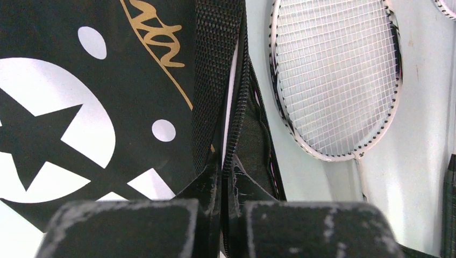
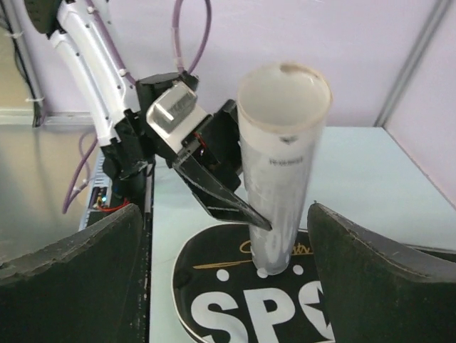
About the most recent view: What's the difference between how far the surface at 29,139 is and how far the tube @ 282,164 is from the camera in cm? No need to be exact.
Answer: 51
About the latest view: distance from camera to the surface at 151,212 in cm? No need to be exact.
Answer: 63
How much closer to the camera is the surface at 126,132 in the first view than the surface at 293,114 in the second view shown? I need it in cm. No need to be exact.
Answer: 4
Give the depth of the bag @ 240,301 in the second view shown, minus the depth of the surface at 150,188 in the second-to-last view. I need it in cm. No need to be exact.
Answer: 29
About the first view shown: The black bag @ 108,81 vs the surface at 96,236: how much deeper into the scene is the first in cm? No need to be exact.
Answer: 14
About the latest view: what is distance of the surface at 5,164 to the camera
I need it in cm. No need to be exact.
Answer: 67
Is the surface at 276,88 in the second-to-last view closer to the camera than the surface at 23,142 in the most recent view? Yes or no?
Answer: yes
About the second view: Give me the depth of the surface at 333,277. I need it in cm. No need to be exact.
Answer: 11
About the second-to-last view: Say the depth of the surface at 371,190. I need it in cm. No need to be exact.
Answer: 33
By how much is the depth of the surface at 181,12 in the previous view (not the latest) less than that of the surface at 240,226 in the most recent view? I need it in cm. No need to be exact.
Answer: 42
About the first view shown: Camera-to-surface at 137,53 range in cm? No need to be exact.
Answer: 18
